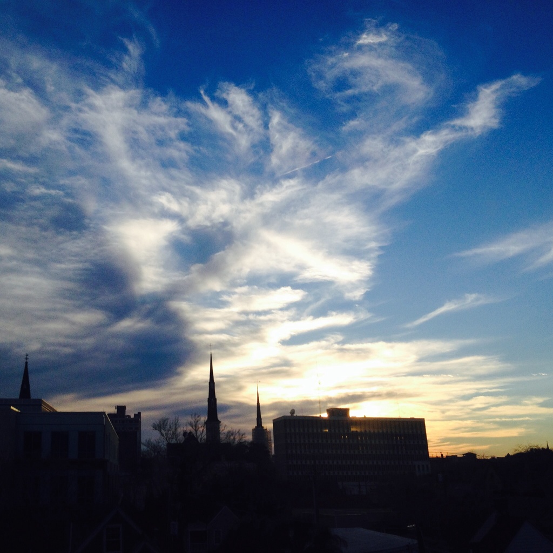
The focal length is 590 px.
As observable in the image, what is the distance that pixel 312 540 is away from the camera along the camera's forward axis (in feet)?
119

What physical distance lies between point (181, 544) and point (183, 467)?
832cm

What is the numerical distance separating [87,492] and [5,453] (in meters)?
11.3

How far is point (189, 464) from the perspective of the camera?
56844 millimetres

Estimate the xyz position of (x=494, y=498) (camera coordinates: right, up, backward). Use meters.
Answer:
(19.39, -19.68, -52.44)

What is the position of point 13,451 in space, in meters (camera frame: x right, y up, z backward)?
(-28.75, -19.08, -64.50)

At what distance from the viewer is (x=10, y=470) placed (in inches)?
2212

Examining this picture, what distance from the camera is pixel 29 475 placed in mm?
61812

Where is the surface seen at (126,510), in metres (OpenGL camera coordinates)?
(-11.28, -17.56, -44.31)

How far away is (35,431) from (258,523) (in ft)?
123

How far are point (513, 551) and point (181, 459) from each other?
28417 millimetres

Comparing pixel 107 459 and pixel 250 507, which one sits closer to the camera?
pixel 250 507

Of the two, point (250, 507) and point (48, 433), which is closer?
point (250, 507)

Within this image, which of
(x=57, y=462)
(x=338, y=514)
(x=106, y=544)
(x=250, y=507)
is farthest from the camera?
(x=338, y=514)

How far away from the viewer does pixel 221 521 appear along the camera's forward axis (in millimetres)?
53000

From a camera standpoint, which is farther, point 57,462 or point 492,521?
point 57,462

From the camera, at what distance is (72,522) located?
4272 centimetres

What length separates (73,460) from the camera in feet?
223

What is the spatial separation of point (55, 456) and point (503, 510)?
1874 inches

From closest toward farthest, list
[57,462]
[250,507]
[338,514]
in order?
[250,507] < [57,462] < [338,514]

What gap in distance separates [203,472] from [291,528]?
142 feet

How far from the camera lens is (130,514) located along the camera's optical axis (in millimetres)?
46094

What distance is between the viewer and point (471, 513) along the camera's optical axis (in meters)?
68.0
